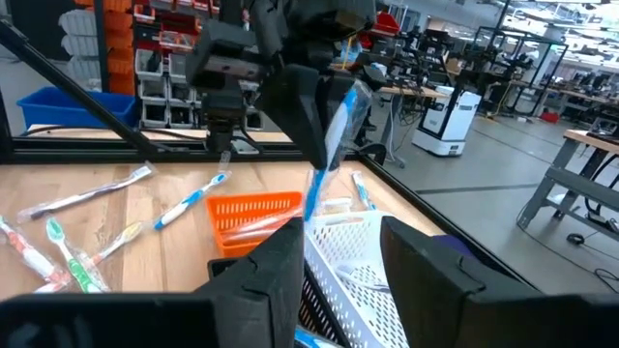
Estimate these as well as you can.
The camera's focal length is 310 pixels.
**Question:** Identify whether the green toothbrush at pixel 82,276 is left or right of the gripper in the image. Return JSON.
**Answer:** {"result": "left"}

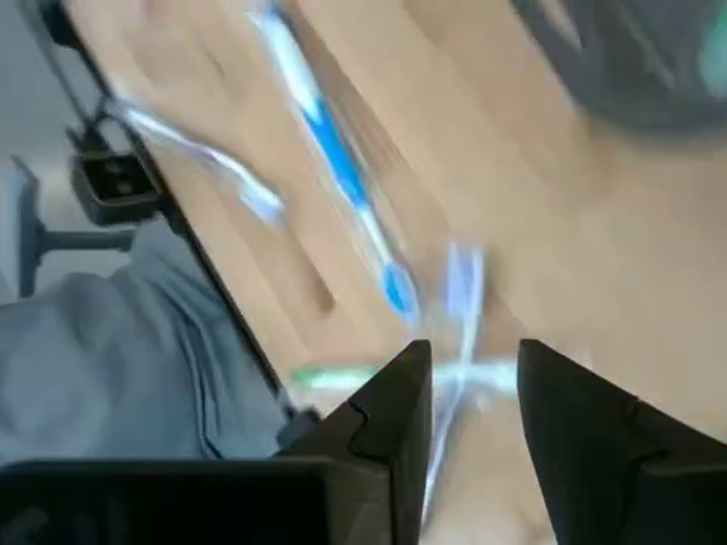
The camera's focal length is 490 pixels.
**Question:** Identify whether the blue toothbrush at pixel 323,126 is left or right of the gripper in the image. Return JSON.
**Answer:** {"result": "left"}

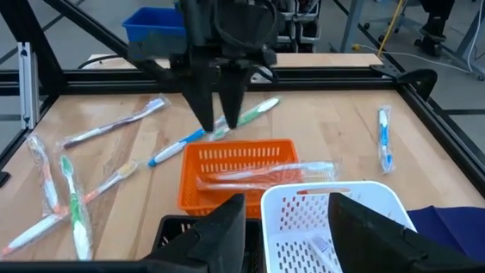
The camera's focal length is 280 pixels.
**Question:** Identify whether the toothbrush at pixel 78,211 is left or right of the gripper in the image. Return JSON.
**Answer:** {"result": "left"}

